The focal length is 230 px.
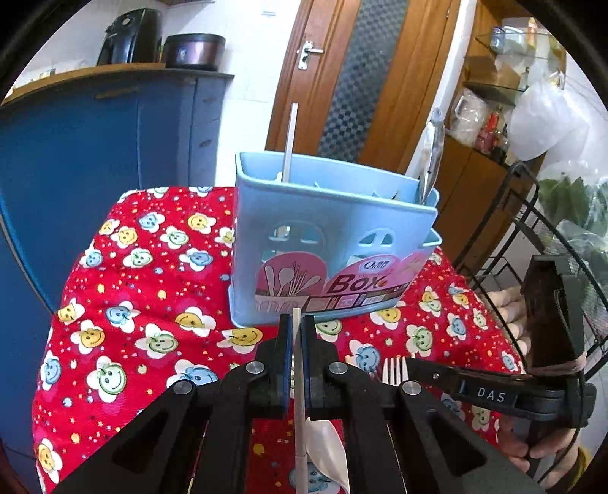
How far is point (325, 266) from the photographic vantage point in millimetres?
163

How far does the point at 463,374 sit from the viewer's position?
0.116 meters

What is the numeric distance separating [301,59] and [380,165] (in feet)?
2.566

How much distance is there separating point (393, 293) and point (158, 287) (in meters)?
0.243

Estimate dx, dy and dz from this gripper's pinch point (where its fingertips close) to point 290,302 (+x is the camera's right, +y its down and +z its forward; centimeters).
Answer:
(-0.7, -0.1, 5.6)

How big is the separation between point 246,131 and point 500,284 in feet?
4.587

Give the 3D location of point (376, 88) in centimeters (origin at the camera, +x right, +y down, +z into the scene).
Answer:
(42.5, -94.5, 98.6)

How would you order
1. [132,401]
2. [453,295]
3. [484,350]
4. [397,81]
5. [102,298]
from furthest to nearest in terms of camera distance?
1. [397,81]
2. [453,295]
3. [484,350]
4. [102,298]
5. [132,401]

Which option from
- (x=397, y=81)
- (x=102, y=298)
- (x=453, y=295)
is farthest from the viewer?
(x=397, y=81)

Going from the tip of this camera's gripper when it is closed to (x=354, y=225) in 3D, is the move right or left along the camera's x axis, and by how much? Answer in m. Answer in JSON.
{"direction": "right", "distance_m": 0.035}

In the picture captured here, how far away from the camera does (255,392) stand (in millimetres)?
67

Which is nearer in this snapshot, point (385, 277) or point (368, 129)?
point (385, 277)

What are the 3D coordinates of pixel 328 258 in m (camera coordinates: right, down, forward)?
(0.019, -0.001, 0.159)

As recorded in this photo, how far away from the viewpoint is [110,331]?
15.7 cm

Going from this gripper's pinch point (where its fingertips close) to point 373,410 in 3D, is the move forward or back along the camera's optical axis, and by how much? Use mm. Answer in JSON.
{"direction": "back", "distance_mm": 77}

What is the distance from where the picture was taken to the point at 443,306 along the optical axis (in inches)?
10.17

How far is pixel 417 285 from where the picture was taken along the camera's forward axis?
11.95 inches

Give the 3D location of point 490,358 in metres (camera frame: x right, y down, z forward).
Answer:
(0.249, 0.128, 0.211)

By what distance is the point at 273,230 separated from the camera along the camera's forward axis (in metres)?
0.138

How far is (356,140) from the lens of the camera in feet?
3.958

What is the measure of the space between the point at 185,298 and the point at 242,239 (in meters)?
0.114

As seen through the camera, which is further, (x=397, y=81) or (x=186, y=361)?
(x=397, y=81)

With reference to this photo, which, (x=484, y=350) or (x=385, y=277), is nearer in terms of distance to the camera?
(x=385, y=277)

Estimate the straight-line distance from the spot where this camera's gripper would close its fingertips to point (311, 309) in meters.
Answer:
0.071

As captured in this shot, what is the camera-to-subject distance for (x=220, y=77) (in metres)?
0.867

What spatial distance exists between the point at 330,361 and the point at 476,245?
0.916m

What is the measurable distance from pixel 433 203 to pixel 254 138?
1274mm
